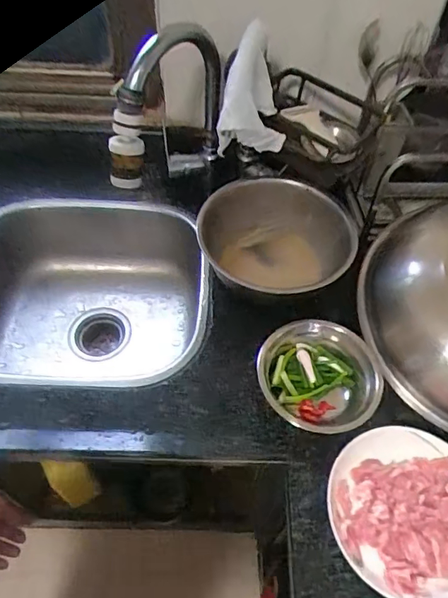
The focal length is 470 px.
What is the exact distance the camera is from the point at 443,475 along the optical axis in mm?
563

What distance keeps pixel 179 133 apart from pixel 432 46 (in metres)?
0.414

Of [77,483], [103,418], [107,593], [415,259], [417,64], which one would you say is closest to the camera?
[103,418]

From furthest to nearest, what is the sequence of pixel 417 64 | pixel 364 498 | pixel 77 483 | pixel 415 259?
pixel 77 483 → pixel 417 64 → pixel 415 259 → pixel 364 498

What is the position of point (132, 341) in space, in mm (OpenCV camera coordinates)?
(-169, 79, 874)

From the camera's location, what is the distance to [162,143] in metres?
0.795

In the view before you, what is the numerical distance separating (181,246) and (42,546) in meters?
0.901

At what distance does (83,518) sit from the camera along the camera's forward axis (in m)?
1.255

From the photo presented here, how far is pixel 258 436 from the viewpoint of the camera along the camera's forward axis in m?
0.598

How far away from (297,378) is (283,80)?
46.9 cm

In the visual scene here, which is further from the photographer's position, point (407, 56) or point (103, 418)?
point (407, 56)

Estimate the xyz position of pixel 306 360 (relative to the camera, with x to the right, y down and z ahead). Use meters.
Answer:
(0.109, 0.081, 0.624)

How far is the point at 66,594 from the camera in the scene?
1198 mm

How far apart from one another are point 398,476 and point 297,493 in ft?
0.395

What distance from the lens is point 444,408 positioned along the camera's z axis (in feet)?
1.991

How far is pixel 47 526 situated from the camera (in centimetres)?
123.6

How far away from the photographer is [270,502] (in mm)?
1272

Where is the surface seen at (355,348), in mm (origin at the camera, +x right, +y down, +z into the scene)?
(175, 65, 625)

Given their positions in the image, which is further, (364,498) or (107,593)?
(107,593)

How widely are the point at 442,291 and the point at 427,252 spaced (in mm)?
58

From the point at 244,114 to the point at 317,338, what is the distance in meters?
0.303

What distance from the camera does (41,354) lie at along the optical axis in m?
0.820

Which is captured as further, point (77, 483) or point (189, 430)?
point (77, 483)
